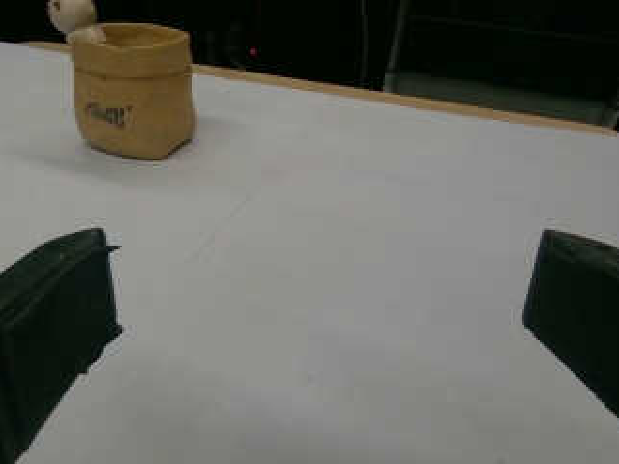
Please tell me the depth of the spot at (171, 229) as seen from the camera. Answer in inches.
9.0 inches

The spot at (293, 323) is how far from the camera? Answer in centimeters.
18.1 centimeters

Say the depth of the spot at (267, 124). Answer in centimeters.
35.5 centimeters

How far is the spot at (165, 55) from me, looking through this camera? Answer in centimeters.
25.9 centimeters

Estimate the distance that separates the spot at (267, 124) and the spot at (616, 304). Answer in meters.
0.311 meters

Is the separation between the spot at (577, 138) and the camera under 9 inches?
No

